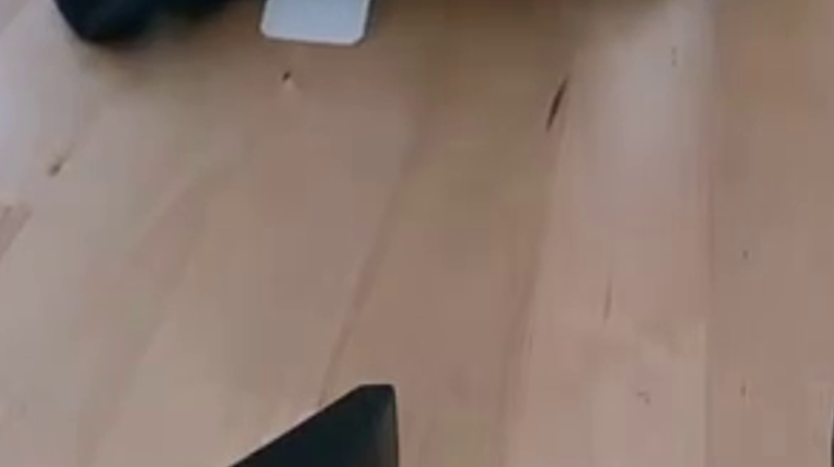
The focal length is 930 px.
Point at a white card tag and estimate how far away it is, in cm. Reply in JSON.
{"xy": [317, 12], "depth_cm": 33.2}
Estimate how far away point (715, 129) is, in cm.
30.7
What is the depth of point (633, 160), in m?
0.294
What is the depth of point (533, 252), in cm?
26.6
